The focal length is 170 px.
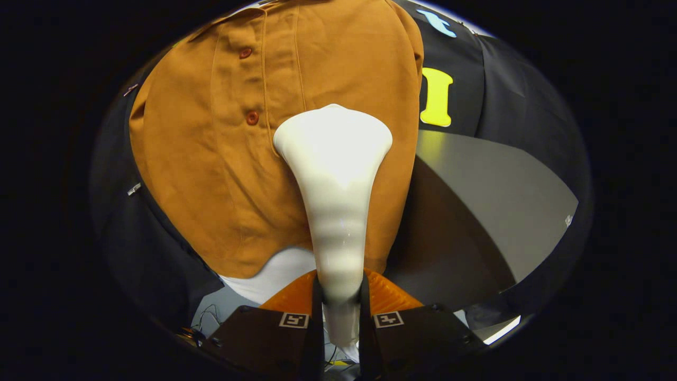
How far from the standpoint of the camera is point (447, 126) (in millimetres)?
643

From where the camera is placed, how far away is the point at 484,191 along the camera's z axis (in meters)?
0.118

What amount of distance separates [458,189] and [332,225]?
0.110m

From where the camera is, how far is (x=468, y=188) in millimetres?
124

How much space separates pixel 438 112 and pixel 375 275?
786mm

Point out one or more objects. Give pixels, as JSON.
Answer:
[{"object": "brown button-up shirt", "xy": [222, 159]}, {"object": "white garment steamer", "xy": [336, 185]}, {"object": "black cloth wall", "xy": [508, 95]}]

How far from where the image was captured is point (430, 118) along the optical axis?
60.3cm

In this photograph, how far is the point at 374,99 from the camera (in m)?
0.131

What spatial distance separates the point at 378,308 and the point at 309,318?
0.040 metres

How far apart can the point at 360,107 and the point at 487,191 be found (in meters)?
0.145

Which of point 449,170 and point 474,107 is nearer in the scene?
point 449,170

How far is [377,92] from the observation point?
128 millimetres

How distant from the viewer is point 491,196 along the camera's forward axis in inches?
4.37

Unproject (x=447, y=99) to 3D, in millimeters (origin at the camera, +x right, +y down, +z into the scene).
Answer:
(461, -497, 543)

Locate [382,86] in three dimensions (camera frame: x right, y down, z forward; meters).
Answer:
(0.036, -0.117, 0.125)

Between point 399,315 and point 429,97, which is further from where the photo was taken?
point 429,97

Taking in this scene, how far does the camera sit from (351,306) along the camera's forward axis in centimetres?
10.6
